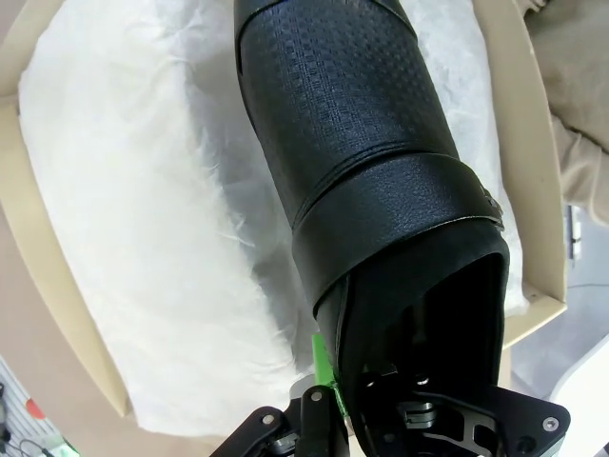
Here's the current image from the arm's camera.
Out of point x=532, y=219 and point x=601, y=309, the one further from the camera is point x=601, y=309.
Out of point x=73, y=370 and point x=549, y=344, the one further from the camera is point x=549, y=344.
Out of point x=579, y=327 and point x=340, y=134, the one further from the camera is point x=579, y=327.
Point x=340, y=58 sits ninety-eight millimetres from the camera.
